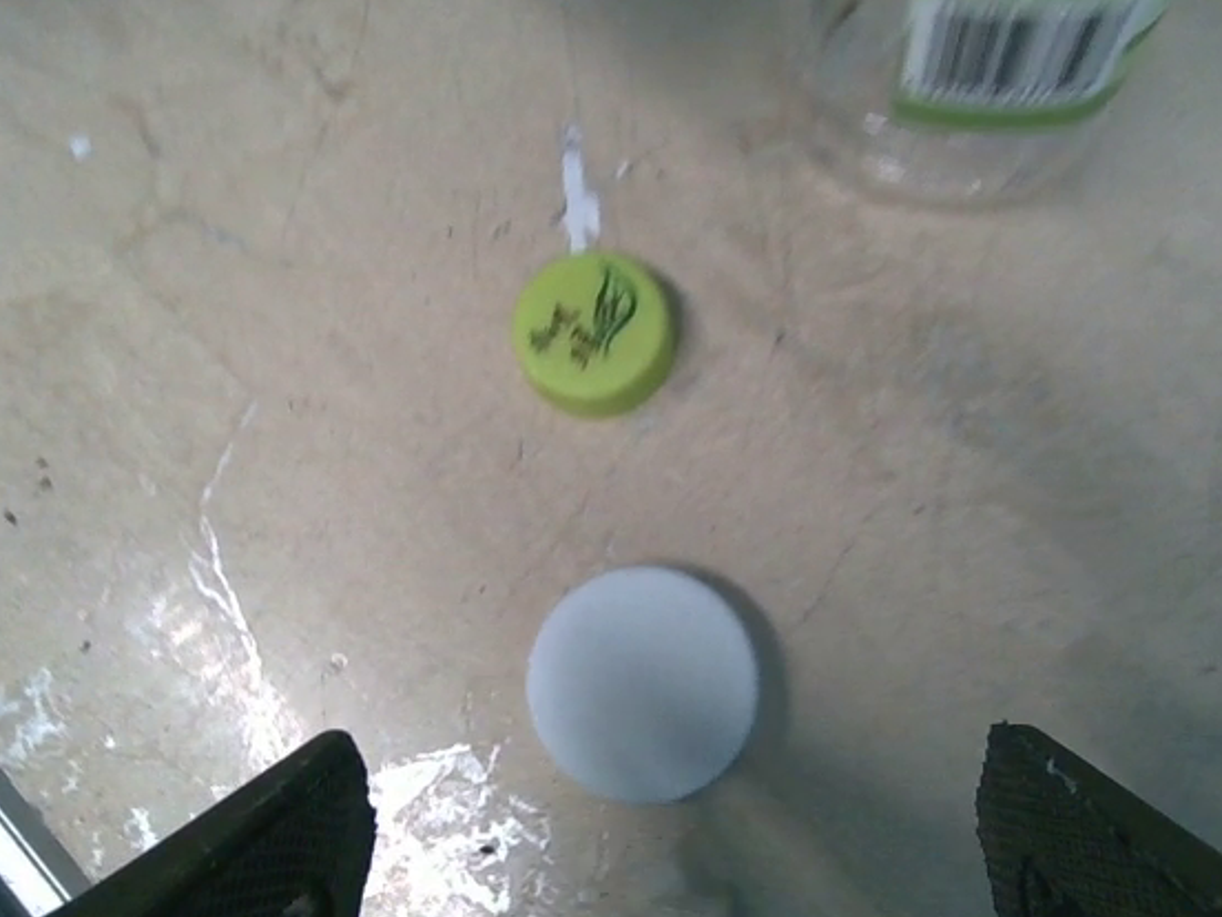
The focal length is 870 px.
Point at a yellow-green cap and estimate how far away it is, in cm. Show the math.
Pixel: (596, 328)
Endpoints: (594, 253), (594, 415)
Size in the image = 415 − 253 = 162 px
True size ≈ 3.0 cm
Depth = focal length × true size / size in the image = 870 × 3.0 / 162 = 16.1 cm
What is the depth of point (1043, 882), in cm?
8.1
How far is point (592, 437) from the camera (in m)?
0.165
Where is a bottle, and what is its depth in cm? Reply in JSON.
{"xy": [959, 76], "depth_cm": 12.9}
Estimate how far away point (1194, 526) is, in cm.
15.6
